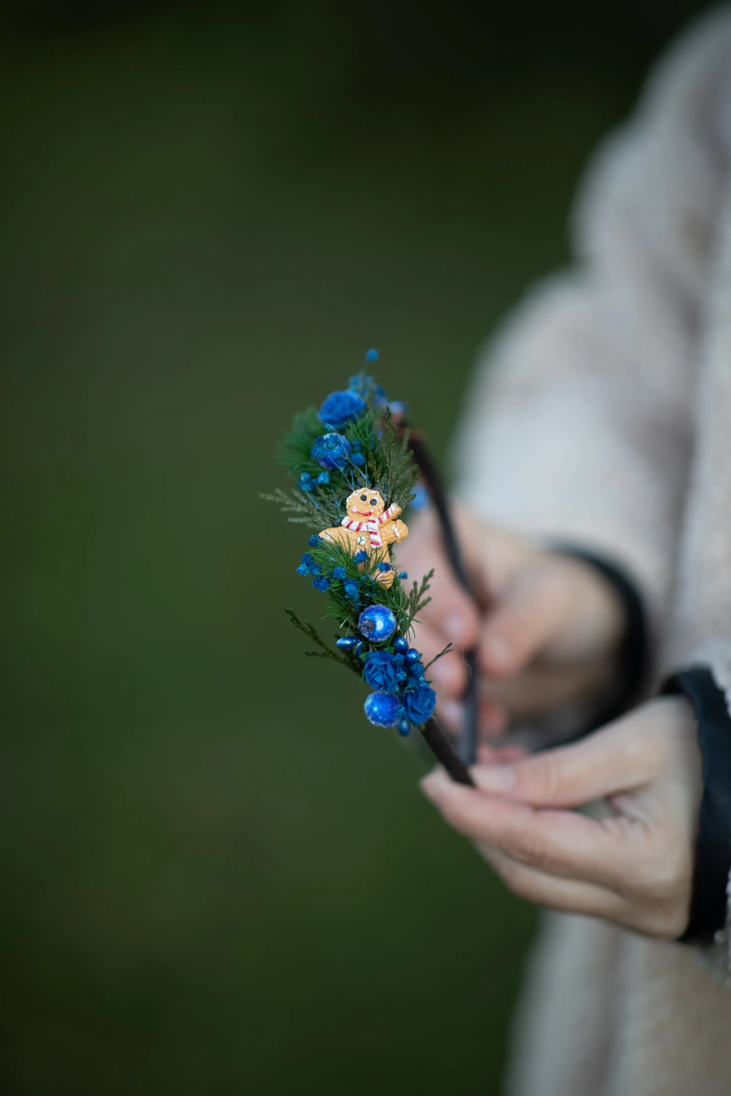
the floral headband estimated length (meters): 0.165
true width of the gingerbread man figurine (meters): 0.032
